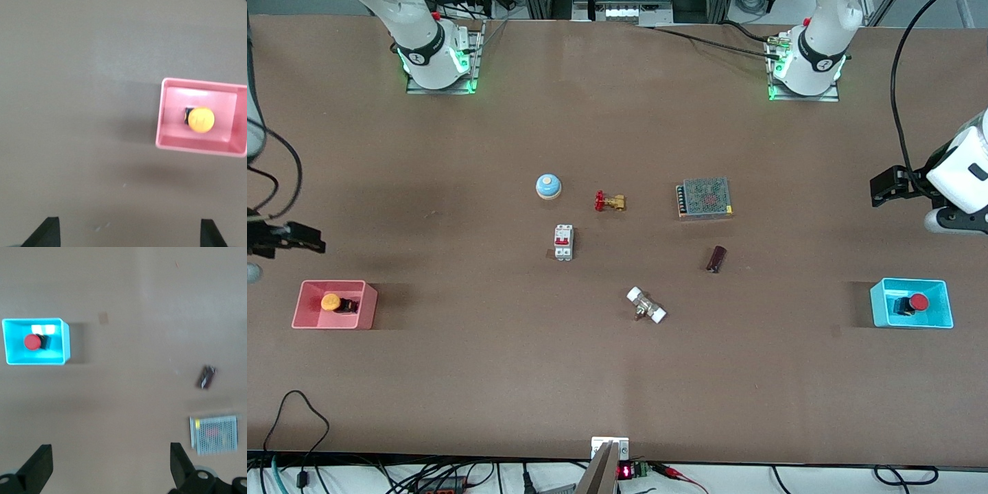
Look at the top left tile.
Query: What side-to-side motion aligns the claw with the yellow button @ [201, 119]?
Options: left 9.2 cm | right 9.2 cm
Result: right 9.2 cm
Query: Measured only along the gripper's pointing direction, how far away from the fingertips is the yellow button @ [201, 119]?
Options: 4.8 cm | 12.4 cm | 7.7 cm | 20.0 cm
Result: 20.0 cm
